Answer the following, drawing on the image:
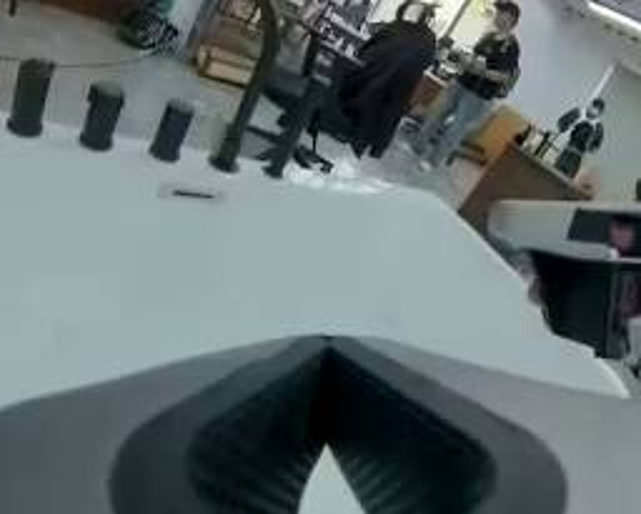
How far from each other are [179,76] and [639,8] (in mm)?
4608

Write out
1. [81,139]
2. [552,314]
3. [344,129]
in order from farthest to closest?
[344,129] > [81,139] > [552,314]

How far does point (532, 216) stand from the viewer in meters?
0.22

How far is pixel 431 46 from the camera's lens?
1442 millimetres

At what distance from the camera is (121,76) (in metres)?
1.70

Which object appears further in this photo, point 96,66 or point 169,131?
point 96,66

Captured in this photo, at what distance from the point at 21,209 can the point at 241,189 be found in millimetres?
291

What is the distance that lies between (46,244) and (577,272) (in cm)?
43.5

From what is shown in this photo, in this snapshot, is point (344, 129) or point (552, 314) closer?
point (552, 314)

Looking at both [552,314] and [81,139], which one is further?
[81,139]

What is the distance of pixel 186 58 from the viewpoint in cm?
230.0

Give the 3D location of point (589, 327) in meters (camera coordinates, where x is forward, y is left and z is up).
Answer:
(0.217, -0.169, -0.052)

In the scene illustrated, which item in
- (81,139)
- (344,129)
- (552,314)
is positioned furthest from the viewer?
(344,129)

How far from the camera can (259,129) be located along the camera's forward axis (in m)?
1.79

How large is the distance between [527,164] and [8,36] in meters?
2.90

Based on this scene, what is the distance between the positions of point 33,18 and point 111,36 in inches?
19.67

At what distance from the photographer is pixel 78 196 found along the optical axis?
0.38 m

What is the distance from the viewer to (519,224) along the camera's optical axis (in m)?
0.22

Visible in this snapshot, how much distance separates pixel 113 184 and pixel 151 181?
1.93 inches

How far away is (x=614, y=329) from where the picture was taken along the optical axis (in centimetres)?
20.6

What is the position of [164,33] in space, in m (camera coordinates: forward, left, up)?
(2.063, 1.039, 1.402)

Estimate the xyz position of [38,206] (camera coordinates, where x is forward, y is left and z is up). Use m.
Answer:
(0.338, 0.289, 0.038)

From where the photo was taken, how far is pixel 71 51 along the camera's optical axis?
5.214 feet
